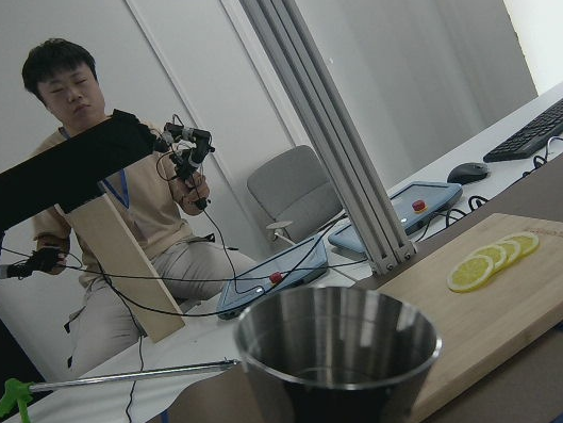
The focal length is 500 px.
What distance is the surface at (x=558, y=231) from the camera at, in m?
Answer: 0.58
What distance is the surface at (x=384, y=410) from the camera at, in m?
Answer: 0.18
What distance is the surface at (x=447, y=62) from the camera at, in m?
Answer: 2.66
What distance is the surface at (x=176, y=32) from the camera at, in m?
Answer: 2.52
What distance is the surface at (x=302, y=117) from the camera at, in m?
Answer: 0.69
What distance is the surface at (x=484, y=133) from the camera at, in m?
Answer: 1.56
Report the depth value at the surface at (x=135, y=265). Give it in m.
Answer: 1.25
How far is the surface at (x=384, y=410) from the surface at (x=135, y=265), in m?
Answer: 1.15
